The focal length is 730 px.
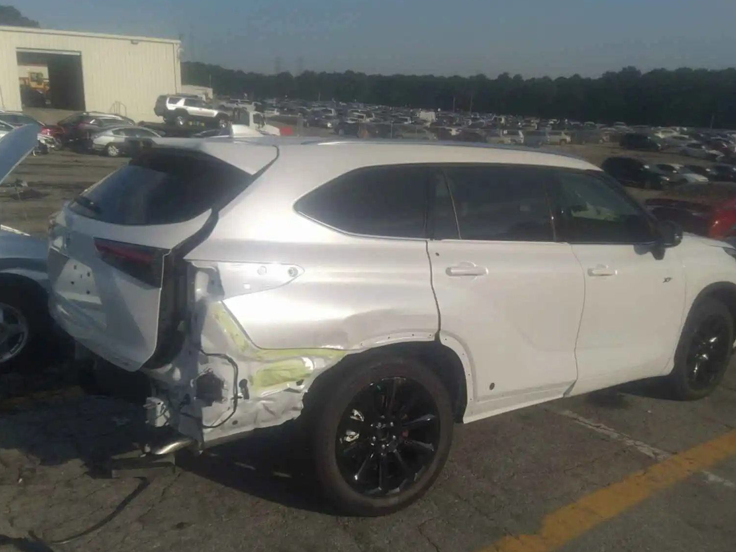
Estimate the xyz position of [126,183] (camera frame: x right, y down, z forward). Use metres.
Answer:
(-1.25, -0.48, 3.79)

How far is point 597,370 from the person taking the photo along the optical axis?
14.7 ft

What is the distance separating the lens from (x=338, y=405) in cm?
336

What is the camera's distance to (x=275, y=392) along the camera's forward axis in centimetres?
322

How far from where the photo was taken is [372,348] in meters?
3.46

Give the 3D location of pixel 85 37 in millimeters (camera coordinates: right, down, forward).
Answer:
(-17142, -14490, 44778)

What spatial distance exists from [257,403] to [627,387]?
142 inches

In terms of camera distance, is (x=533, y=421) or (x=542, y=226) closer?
(x=542, y=226)

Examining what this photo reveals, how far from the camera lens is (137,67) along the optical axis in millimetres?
47281

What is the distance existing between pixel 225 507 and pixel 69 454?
3.68 ft

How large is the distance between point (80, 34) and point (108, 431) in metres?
45.8

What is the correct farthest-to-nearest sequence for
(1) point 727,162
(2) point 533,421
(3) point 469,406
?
1. (1) point 727,162
2. (2) point 533,421
3. (3) point 469,406

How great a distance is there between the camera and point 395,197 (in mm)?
3737

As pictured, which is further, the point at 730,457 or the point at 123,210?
the point at 730,457

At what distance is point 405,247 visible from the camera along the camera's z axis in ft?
11.9

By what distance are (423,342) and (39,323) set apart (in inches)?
125

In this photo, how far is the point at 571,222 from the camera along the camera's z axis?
4.37 m

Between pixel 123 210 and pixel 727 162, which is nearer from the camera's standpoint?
pixel 123 210

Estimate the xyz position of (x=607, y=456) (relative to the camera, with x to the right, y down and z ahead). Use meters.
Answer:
(1.50, 1.13, 4.52)

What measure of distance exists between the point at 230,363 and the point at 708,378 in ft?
13.2

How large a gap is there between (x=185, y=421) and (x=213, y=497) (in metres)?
0.79

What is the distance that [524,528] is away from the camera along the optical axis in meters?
3.65

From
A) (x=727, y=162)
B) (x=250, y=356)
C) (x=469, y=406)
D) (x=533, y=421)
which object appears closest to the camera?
(x=250, y=356)
